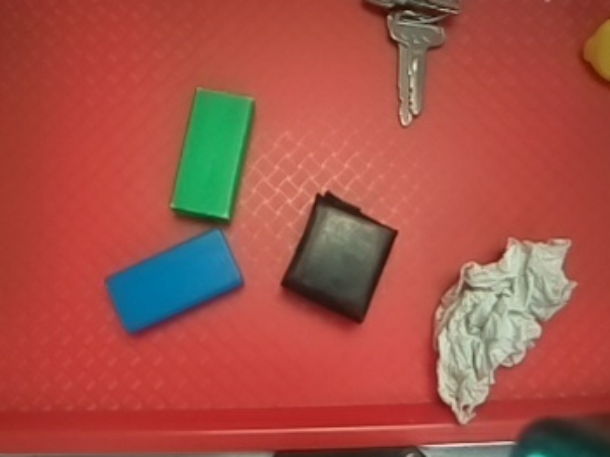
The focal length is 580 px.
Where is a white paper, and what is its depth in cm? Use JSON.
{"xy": [490, 318], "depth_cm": 27.1}
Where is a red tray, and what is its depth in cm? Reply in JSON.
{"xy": [65, 11], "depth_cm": 29.3}
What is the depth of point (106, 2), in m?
0.294
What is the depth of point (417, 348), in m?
0.292
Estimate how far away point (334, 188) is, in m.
0.293
